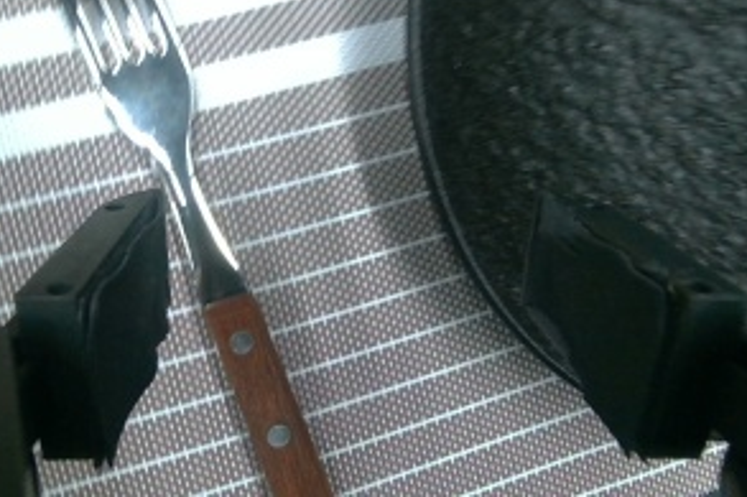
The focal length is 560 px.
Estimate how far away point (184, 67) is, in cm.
14.5
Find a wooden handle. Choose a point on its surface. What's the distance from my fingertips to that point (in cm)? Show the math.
Where the fingertips would meet: pixel (340, 233), depth ≈ 11.2 cm
Wooden handle: pixel (289, 442), depth ≈ 14.3 cm
Forward = object depth − fingertip depth = 14.3 − 11.2 = 3.1 cm
Right of the fingertips ≈ -1.1 cm
Down from the fingertips ≈ 5.6 cm
Distance = √(forward² + right² + down²) = √(3.1² + (-1.1)² + 5.6²) = 6.5 cm
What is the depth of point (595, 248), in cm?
8.0
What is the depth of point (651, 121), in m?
0.153
